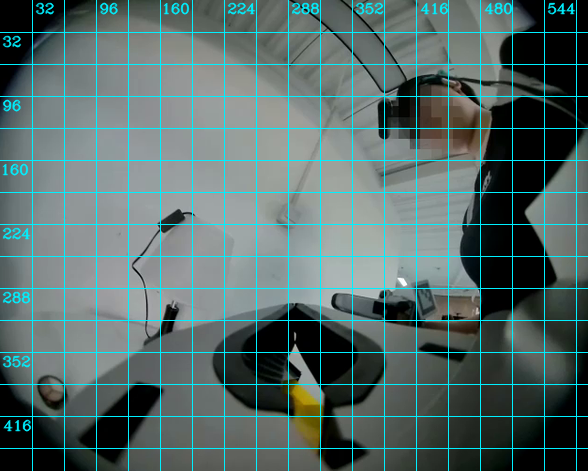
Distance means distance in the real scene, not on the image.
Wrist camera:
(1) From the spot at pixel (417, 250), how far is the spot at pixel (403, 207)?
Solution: 158 cm
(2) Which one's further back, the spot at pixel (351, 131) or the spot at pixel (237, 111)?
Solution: the spot at pixel (351, 131)
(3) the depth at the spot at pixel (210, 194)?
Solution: 46 cm
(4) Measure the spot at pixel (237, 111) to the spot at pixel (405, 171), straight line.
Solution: 178 cm
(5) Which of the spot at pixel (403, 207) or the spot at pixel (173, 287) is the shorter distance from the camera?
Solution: the spot at pixel (173, 287)
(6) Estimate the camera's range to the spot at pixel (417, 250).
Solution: 264 cm
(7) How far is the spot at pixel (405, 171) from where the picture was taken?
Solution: 132 cm
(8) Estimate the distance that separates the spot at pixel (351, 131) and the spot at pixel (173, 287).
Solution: 175 cm
